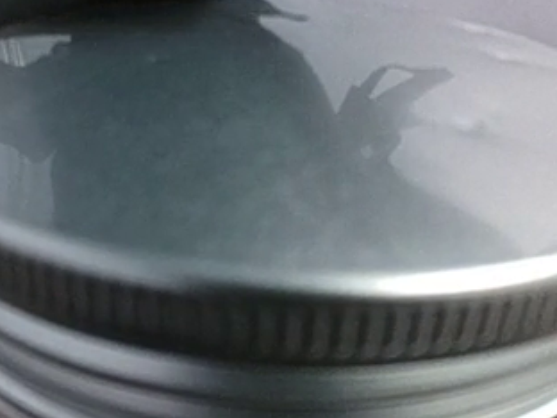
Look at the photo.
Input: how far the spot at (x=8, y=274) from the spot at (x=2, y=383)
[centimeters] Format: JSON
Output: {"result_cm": 1.1}
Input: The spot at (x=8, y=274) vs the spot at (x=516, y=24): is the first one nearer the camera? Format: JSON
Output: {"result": true}
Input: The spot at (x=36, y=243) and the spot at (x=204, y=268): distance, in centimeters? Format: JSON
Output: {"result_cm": 1.3}
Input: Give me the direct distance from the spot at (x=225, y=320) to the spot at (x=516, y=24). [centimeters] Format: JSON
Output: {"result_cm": 66.2}
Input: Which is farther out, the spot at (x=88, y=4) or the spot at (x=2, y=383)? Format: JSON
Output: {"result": "spot at (x=88, y=4)"}
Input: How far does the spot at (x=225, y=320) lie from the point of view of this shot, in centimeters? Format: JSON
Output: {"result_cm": 4.0}
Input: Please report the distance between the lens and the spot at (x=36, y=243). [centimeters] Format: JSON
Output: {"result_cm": 4.1}
